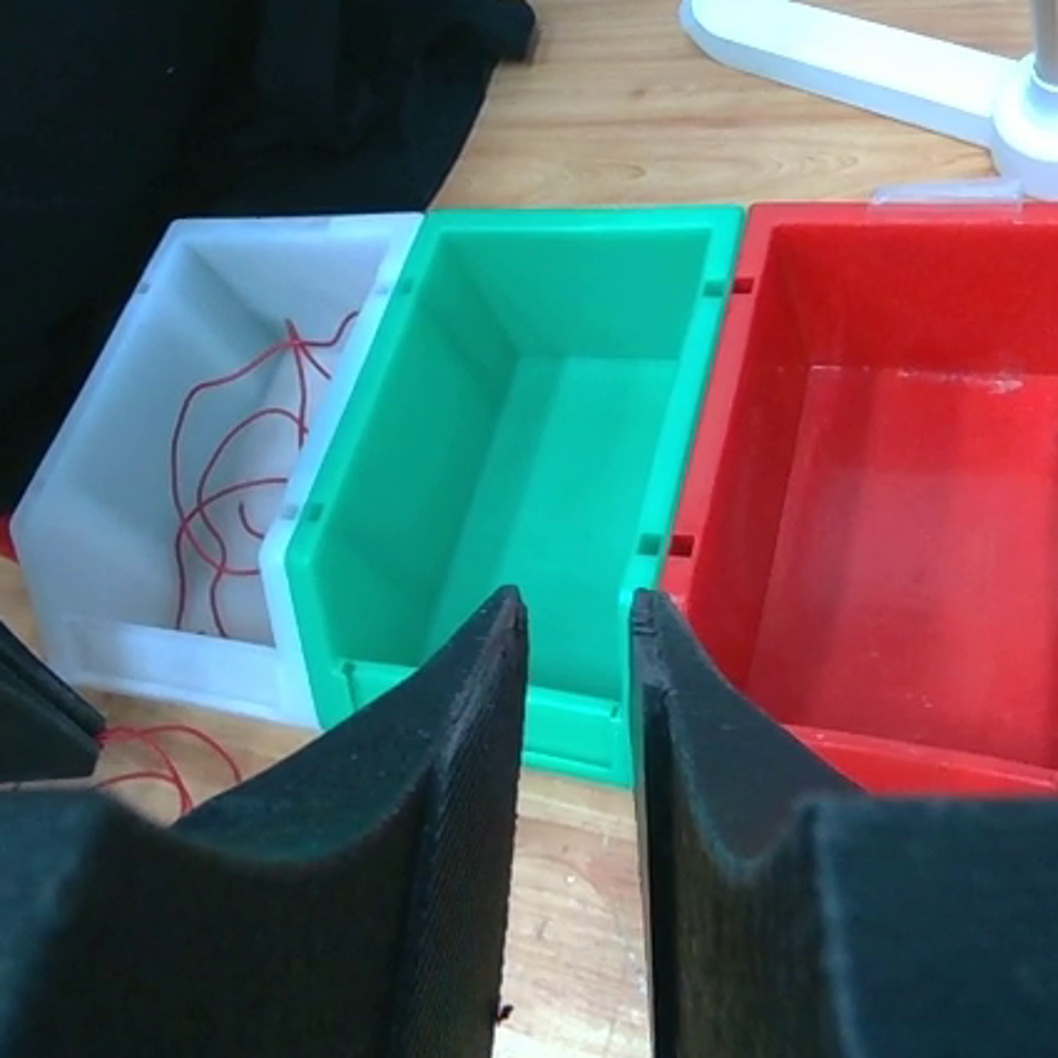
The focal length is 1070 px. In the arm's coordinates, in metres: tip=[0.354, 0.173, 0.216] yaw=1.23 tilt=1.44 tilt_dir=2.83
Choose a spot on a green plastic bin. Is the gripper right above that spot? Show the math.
Green plastic bin: at (514, 434)
Where the gripper would land: (801, 902)
Gap right in the picture ≈ -0.097 m
Gap up in the picture ≈ 0.181 m
Picture right, in the arm's axes = (cos(yaw), sin(yaw)) = (cos(1.23), sin(1.23)) = (0.334, 0.942)
Picture up, in the arm's axes = (-sin(yaw), cos(yaw)) = (-0.942, 0.334)
Move = gap right × picture right + gap up × picture up = -0.097 × (0.334, 0.942) + 0.181 × (-0.942, 0.334) = (-0.203, -0.031) m
Target = tip + move = (0.354, 0.173) + (-0.203, -0.031) = (0.151, 0.142) m
Length of the move = √((-0.203)² + (-0.031)²) = 0.205 m
Lined up (within 0.02 m)? 0.205 ≥ 0.02, so no
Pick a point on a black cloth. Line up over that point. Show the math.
Black cloth: at (38, 70)
Where the gripper would land: (801, 902)
Gap right in the picture ≈ -0.240 m
Gap up in the picture ≈ 0.281 m
Picture right, in the arm's axes = (cos(yaw), sin(yaw)) = (cos(1.23), sin(1.23)) = (0.334, 0.942)
Picture up, in the arm's axes = (-sin(yaw), cos(yaw)) = (-0.942, 0.334)
Move = gap right × picture right + gap up × picture up = -0.240 × (0.334, 0.942) + 0.281 × (-0.942, 0.334) = (-0.345, -0.132) m
Target = tip + move = (0.354, 0.173) + (-0.345, -0.132) = (0.009, 0.041) m
Length of the move = √((-0.345)² + (-0.132)²) = 0.369 m
Lined up before the move (within 0.02 m)? 0.369 ≥ 0.02, so no
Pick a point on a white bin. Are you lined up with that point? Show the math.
White bin: at (250, 272)
Where the gripper would land: (801, 902)
Gap right in the picture ≈ -0.194 m
Gap up in the picture ≈ 0.243 m
Picture right, in the arm's axes = (cos(yaw), sin(yaw)) = (cos(1.23), sin(1.23)) = (0.334, 0.942)
Picture up, in the arm's axes = (-sin(yaw), cos(yaw)) = (-0.942, 0.334)
Move = gap right × picture right + gap up × picture up = -0.194 × (0.334, 0.942) + 0.243 × (-0.942, 0.334) = (-0.294, -0.102) m
Target = tip + move = (0.354, 0.173) + (-0.294, -0.102) = (0.060, 0.071) m
Length of the move = √((-0.294)² + (-0.102)²) = 0.311 m
Lined up (within 0.02 m)? 0.311 ≥ 0.02, so no
